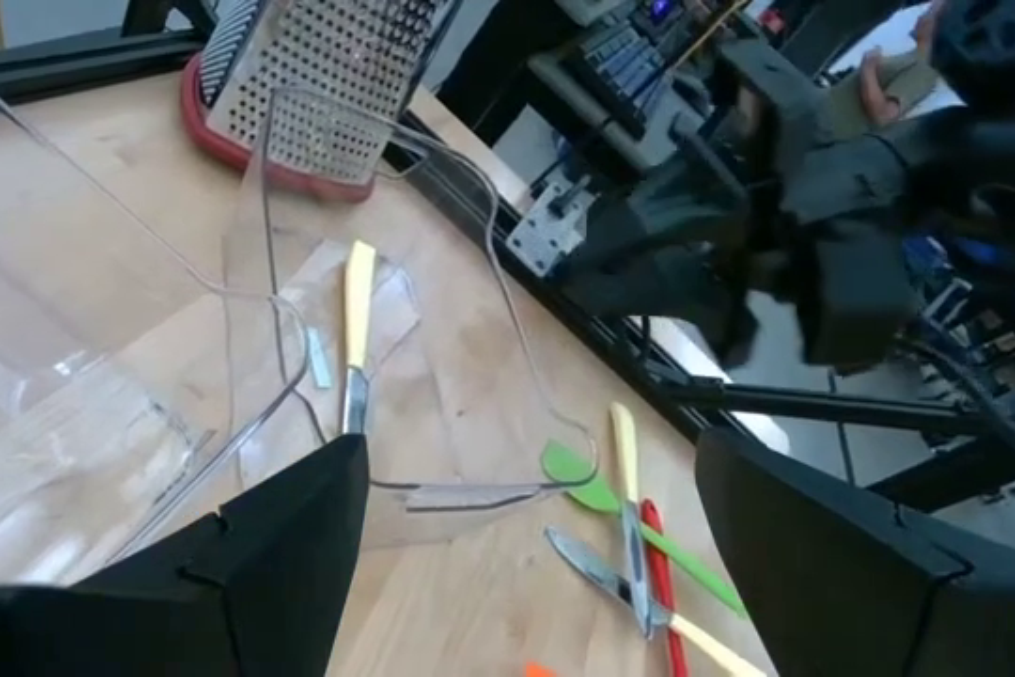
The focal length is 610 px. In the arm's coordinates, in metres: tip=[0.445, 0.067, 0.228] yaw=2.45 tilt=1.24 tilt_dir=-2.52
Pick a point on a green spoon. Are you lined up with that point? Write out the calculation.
Green spoon: pixel (564, 467)
Where the gripper would land if lowered vertically: below the picture
Error right in the picture ≈ 0.228 m
Error up in the picture ≈ 0.206 m
Picture right, in the arm's axes = (cos(yaw), sin(yaw)) = (cos(2.45), sin(2.45)) = (-0.770, 0.638)
Picture up, in the arm's axes = (-sin(yaw), cos(yaw)) = (-0.638, -0.770)
Move = error right × picture right + error up × picture up = 0.228 × (-0.770, 0.638) + 0.206 × (-0.638, -0.770) = (-0.307, -0.013) m
Goal = tip + move = (0.445, 0.067) + (-0.307, -0.013) = (0.138, 0.054) m
Distance to move = √((-0.307)² + (-0.013)²) = 0.307 m
Lined up (within 0.02 m)? 0.307 ≥ 0.02, so no
